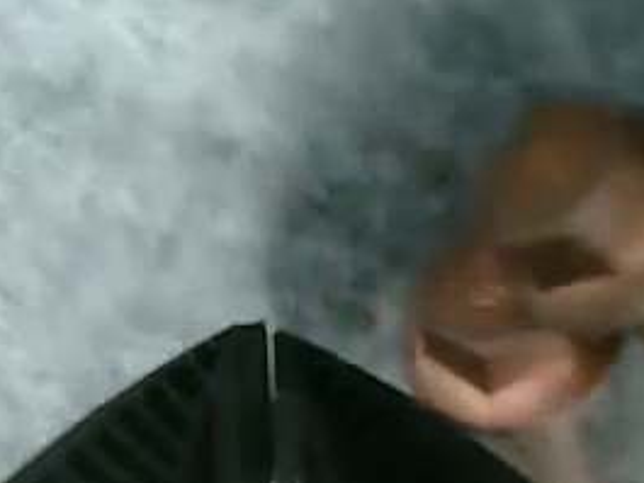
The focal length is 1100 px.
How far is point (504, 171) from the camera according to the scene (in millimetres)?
108

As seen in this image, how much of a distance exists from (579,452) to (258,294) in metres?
0.04

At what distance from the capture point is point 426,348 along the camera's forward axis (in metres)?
0.11

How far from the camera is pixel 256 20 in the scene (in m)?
0.10

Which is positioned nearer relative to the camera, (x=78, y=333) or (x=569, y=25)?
(x=569, y=25)

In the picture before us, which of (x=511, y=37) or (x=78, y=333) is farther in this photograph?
(x=78, y=333)

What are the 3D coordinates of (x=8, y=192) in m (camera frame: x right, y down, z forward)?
(-0.036, -0.006, 0.126)

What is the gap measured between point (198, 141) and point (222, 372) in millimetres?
25

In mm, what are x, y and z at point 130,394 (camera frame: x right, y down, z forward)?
(-20, 16, 115)

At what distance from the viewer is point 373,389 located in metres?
0.12

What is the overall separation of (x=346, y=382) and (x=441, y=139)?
28mm

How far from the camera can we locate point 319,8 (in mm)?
102

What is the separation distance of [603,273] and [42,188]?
0.06 m

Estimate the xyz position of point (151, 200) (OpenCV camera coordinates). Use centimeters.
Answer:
(-1.9, -0.5, 12.4)

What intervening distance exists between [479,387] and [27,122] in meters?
0.06

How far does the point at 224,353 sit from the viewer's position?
0.13 meters

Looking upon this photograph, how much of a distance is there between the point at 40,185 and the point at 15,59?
16 millimetres

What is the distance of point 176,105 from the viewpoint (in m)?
0.12

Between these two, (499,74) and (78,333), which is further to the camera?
(78,333)

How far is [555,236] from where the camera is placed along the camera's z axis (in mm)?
103

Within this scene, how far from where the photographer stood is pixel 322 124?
0.371 ft
